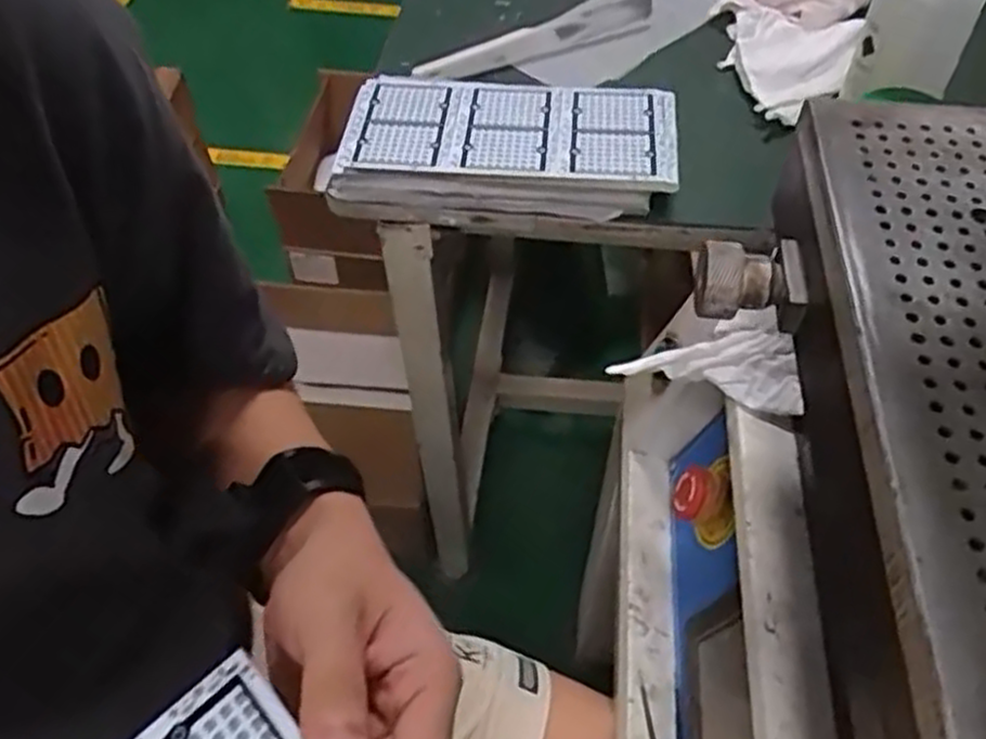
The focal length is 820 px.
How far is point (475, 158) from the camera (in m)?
0.630
